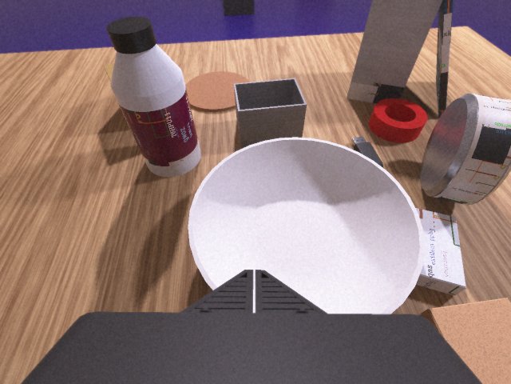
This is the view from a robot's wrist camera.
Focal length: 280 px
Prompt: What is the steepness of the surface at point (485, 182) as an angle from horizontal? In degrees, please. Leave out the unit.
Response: 78

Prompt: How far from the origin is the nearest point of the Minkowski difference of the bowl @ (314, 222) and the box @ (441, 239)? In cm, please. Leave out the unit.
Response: 1.5

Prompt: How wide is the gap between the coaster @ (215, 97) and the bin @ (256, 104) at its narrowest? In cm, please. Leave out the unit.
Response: 2.2

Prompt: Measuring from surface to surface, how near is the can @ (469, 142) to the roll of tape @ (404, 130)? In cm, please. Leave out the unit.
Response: 2.1

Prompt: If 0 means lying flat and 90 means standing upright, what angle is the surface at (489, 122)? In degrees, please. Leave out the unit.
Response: 24

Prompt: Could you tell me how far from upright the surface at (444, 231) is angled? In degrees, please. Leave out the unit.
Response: 90

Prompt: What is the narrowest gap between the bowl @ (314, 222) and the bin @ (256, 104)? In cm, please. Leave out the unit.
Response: 3.6

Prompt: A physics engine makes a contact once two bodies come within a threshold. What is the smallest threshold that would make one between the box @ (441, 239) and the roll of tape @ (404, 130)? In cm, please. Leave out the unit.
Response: 9.8

